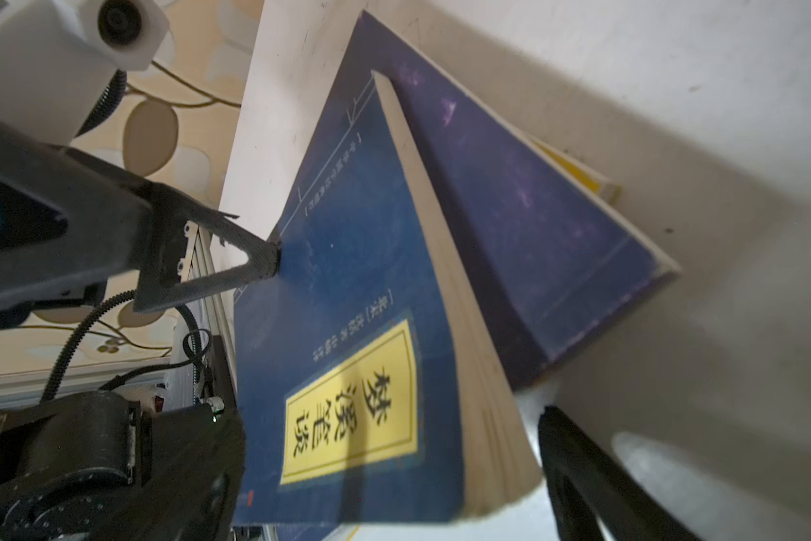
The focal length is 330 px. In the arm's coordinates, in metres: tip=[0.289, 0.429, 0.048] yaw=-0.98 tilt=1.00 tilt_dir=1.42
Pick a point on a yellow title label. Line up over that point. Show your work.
Yellow title label: pixel (352, 416)
Spot straight below the gripper: (386, 429)
Gap right in the image ≈ -0.008 m
Gap up in the image ≈ 0.003 m
Image right, in the arm's axes = (cos(yaw), sin(yaw)) = (cos(-0.98), sin(-0.98)) = (0.557, -0.830)
Image up, in the arm's axes = (-sin(yaw), cos(yaw)) = (0.830, 0.557)
Move = gap right × image right + gap up × image up = -0.008 × (0.557, -0.830) + 0.003 × (0.830, 0.557) = (-0.002, 0.008) m
Goal = tip + move = (0.289, 0.429) + (-0.002, 0.008) = (0.287, 0.437) m
Distance to move = √((-0.002)² + 0.008²) = 0.008 m
Lined up to begin with (within 0.02 m)? 0.008 < 0.02, so yes
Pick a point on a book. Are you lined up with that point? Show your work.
Book: pixel (384, 428)
Spot straight below the gripper: (386, 429)
Gap right in the image ≈ 0.009 m
Gap up in the image ≈ 0.005 m
Image right, in the arm's axes = (cos(yaw), sin(yaw)) = (cos(-0.98), sin(-0.98)) = (0.557, -0.830)
Image up, in the arm's axes = (-sin(yaw), cos(yaw)) = (0.830, 0.557)
Move = gap right × image right + gap up × image up = 0.009 × (0.557, -0.830) + 0.005 × (0.830, 0.557) = (0.009, -0.005) m
Goal = tip + move = (0.289, 0.429) + (0.009, -0.005) = (0.298, 0.424) m
Distance to move = √(0.009² + (-0.005)²) = 0.010 m
Lined up (within 0.02 m)? 0.010 < 0.02, so yes
